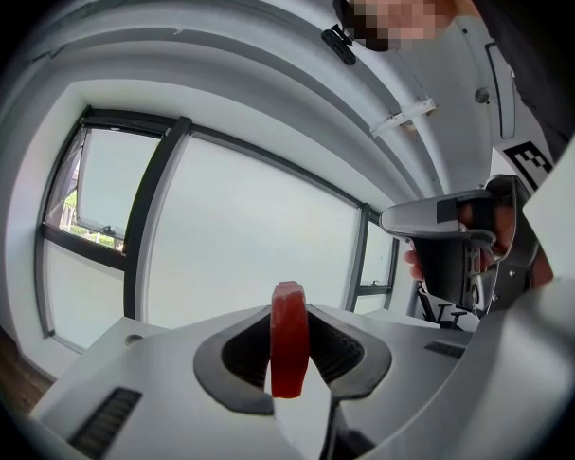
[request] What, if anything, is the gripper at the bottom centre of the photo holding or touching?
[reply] A red, elongated object
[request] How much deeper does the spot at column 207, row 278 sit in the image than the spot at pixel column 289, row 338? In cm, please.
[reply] Along the optical axis, the spot at column 207, row 278 is offset behind the spot at pixel column 289, row 338 by 68.9 centimetres.
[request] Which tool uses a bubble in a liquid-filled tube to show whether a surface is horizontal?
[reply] A spirit level
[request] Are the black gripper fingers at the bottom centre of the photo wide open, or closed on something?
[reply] Closed on something
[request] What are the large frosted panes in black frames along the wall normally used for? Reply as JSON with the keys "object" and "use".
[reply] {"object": "window", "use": "letting in daylight"}
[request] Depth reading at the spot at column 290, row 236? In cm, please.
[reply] In camera coordinates, the spot at column 290, row 236 has a depth of 101.6 centimetres.
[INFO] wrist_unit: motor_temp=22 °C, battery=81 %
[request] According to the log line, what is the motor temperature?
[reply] 22 °C
